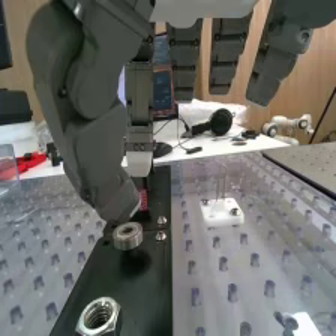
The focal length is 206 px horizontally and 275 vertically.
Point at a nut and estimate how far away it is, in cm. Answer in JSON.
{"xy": [98, 317], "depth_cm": 10.2}
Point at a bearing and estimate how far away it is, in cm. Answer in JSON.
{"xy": [128, 236], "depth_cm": 15.5}
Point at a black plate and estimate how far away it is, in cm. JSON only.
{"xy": [152, 293], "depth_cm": 12.9}
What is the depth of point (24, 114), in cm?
121.6
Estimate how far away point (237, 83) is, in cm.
243.1
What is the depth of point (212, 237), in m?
0.186
